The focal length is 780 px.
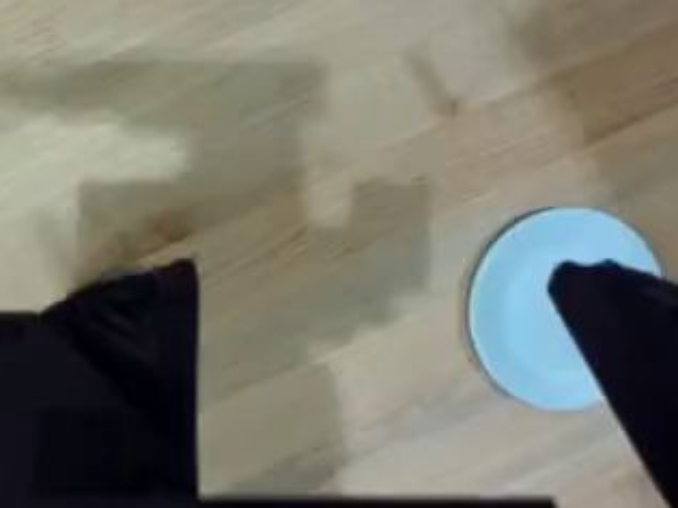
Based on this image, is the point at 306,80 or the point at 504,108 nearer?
the point at 306,80

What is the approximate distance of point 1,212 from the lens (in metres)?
0.395

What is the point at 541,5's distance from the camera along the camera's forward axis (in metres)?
0.458

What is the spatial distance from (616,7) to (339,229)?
0.200 meters

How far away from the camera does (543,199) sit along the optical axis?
47.0 centimetres

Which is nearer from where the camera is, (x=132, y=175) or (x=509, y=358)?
(x=132, y=175)

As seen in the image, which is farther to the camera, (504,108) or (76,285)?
(504,108)

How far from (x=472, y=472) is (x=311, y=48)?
0.258 m

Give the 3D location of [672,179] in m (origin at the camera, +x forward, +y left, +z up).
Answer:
(0.488, -0.187, 0.043)

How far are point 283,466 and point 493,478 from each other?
123 millimetres

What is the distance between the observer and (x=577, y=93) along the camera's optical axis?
469mm

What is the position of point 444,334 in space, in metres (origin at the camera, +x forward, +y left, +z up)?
(0.463, -0.057, -0.045)

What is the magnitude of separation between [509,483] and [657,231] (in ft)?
0.550

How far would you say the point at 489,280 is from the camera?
46.0cm

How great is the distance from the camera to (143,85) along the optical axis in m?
0.408

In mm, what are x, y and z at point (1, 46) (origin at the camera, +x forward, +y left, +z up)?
(387, 177, 110)

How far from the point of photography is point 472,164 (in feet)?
1.501

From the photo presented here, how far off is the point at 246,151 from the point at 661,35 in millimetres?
245

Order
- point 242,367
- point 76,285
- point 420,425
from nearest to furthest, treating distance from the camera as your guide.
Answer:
point 76,285
point 242,367
point 420,425

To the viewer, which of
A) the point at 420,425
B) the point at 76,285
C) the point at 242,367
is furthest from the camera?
the point at 420,425

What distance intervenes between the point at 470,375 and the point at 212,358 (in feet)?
0.486

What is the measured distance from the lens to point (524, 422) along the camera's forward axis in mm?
481

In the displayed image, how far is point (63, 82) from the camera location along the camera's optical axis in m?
0.397
